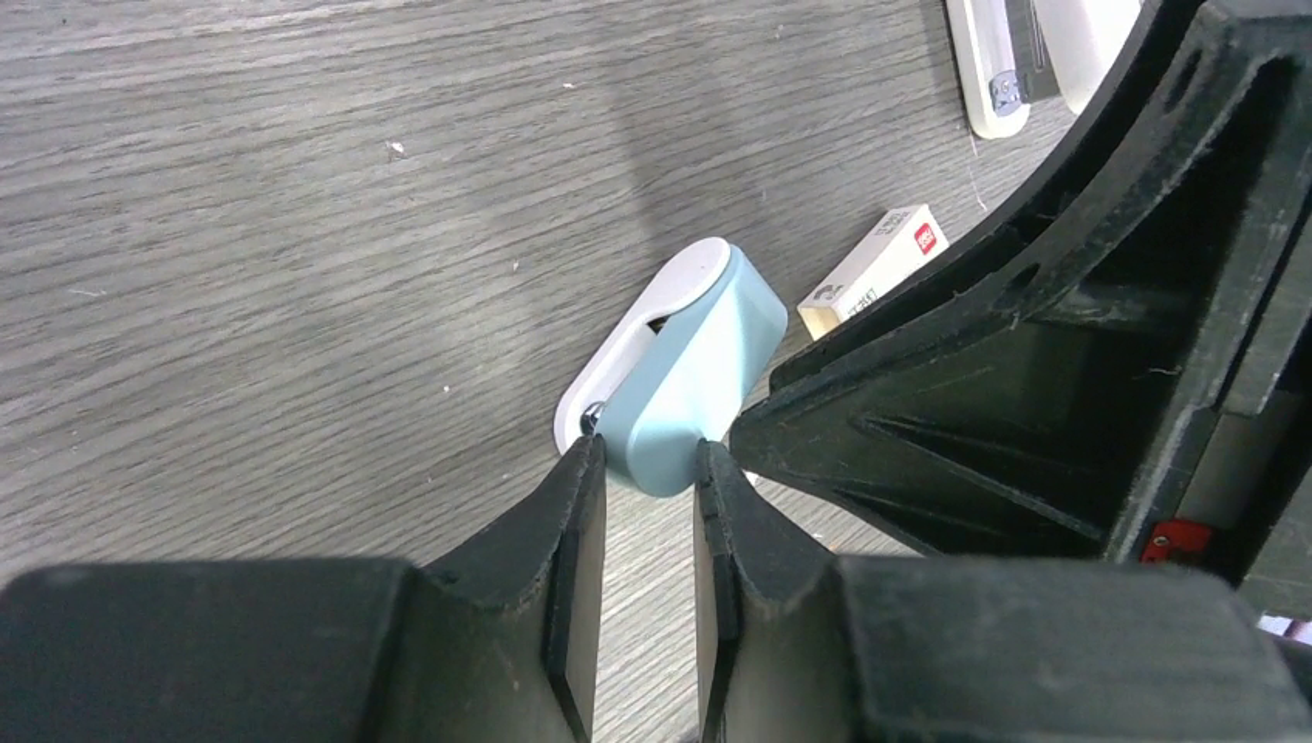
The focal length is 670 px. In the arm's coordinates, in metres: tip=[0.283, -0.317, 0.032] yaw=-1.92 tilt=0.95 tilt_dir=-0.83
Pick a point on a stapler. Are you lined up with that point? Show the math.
Stapler: pixel (662, 386)
Spot straight below the gripper: (644, 455)
Error right in the image ≈ 0.001 m
Error up in the image ≈ 0.016 m
Image right, in the arm's axes = (cos(yaw), sin(yaw)) = (cos(-1.92), sin(-1.92)) = (-0.342, -0.940)
Image up, in the arm's axes = (-sin(yaw), cos(yaw)) = (0.940, -0.342)
Move = error right * image right + error up * image up = 0.001 * (-0.342, -0.940) + 0.016 * (0.940, -0.342) = (0.015, -0.006) m
Target = tip + move = (0.283, -0.317) + (0.015, -0.006) = (0.298, -0.323) m
Distance to move = sqrt(0.015^2 + (-0.006)^2) = 0.016 m
Lined up (within 0.02 m)? 0.016 < 0.02, so yes
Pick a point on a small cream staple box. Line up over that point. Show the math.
Small cream staple box: pixel (904, 240)
Spot straight below the gripper: (644, 455)
Error right in the image ≈ 0.101 m
Error up in the image ≈ 0.056 m
Image right, in the arm's axes = (cos(yaw), sin(yaw)) = (cos(-1.92), sin(-1.92)) = (-0.342, -0.940)
Image up, in the arm's axes = (-sin(yaw), cos(yaw)) = (0.940, -0.342)
Move = error right * image right + error up * image up = 0.101 * (-0.342, -0.940) + 0.056 * (0.940, -0.342) = (0.018, -0.114) m
Target = tip + move = (0.283, -0.317) + (0.018, -0.114) = (0.301, -0.431) m
Distance to move = sqrt(0.018^2 + (-0.114)^2) = 0.115 m
Lined up already (within 0.02 m)? 0.115 >= 0.02, so no
